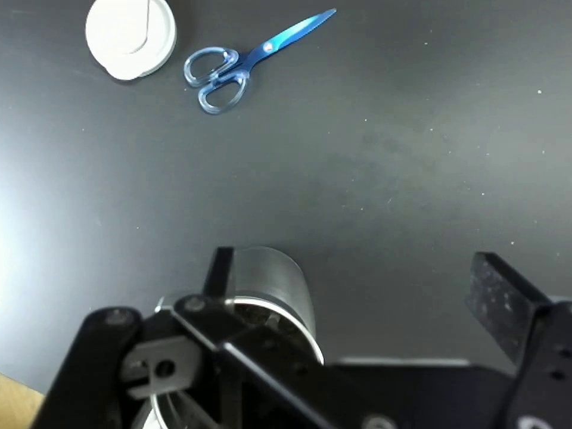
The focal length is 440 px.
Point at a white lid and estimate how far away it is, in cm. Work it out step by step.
Location: (130, 30)
Edges: (87, 40), (175, 40)
Size in pixels = 175 - 87 = 88 px
True size: about 8.5 cm
Distance = focal length * true size / size in pixels = 440 * 8.5 / 88 = 42.5 cm
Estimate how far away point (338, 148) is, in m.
0.436
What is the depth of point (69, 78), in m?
0.438
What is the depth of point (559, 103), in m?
0.432
